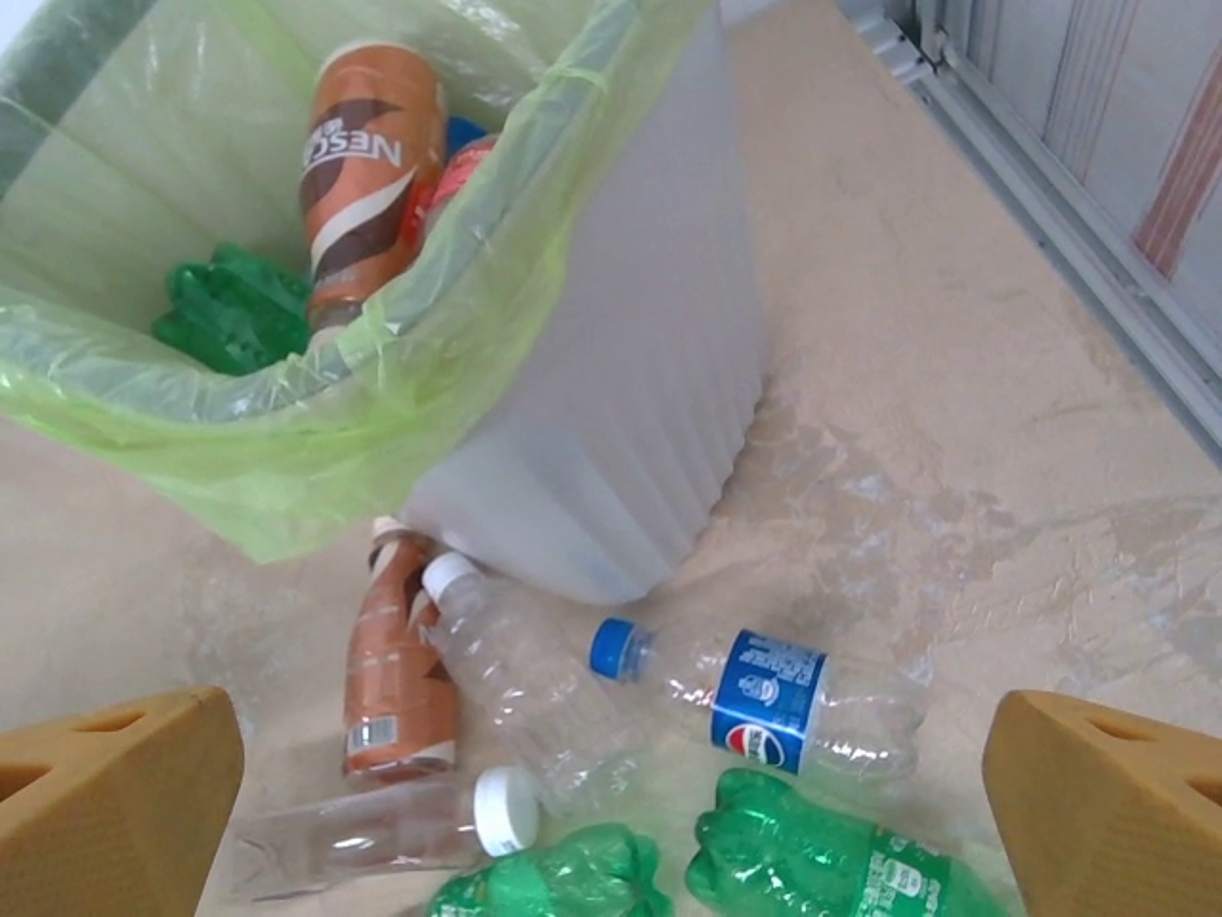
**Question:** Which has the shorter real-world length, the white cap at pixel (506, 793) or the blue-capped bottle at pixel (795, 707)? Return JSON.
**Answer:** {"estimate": "white cap"}

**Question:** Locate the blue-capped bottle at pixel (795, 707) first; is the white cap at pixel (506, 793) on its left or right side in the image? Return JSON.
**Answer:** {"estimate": "left"}

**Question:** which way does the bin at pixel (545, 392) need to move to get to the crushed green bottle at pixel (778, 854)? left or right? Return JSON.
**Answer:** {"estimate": "right"}

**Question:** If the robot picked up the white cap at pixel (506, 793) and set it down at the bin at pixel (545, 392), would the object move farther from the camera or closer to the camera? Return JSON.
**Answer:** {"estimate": "closer"}

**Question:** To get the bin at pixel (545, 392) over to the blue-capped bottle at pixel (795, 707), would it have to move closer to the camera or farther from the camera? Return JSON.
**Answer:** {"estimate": "farther"}

